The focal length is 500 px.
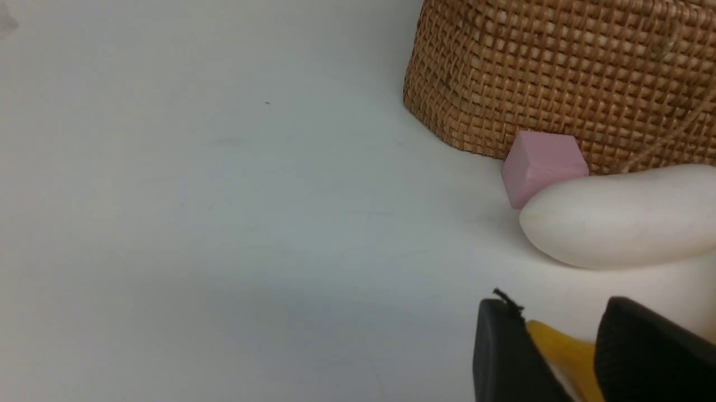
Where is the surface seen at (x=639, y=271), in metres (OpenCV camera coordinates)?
(0.156, 0.036, 0.284)

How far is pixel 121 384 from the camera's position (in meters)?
0.20

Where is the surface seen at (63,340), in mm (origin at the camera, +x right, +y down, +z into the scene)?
(-120, 54, 205)

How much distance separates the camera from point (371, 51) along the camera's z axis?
442 mm

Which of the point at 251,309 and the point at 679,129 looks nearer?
the point at 251,309

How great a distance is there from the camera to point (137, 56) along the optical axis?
1.233 ft

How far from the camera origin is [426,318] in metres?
0.24

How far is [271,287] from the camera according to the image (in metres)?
0.24

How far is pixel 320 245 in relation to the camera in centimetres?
26.3

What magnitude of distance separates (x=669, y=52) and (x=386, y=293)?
7.90 inches

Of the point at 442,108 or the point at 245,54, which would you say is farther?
the point at 245,54

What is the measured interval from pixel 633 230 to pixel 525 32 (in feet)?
0.40

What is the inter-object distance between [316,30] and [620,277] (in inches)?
12.61

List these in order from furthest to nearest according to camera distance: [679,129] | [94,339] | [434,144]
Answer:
[434,144] → [679,129] → [94,339]

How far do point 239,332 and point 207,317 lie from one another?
0.053ft

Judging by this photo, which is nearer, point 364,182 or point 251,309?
point 251,309

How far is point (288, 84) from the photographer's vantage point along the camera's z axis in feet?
1.24

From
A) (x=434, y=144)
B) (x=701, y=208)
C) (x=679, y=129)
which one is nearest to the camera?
(x=701, y=208)

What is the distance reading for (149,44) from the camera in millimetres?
391

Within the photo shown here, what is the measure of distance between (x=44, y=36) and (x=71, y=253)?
0.749 feet

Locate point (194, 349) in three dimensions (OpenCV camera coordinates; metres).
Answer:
(-0.069, 0.059, 0.211)

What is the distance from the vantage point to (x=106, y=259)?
0.24 meters

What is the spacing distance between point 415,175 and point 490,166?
5.6 centimetres
